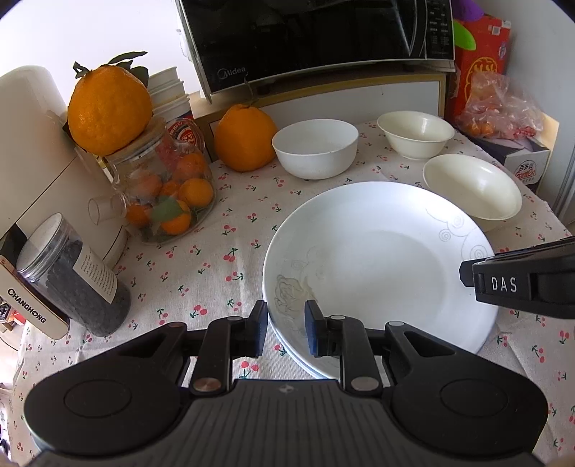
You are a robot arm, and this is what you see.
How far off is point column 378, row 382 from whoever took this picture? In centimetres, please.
about 6.1 cm

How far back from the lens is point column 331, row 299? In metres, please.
about 0.191 m

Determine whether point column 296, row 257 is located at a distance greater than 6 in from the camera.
yep

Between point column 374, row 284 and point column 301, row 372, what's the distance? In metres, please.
about 0.085 m

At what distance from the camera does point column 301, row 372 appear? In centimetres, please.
about 17.7 cm

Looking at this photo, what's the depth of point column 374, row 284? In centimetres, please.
about 19.6 cm

